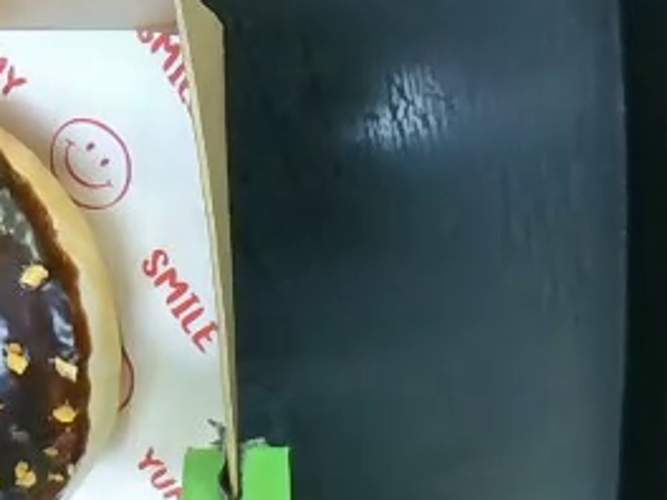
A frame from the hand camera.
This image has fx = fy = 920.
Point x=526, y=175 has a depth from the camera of 30 centimetres.
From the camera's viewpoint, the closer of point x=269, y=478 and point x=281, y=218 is point x=269, y=478.
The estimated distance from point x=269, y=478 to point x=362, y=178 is 17 centimetres.
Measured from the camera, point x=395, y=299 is 31 centimetres away.
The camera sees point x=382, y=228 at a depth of 30 centimetres.
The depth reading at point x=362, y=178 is 30 centimetres.
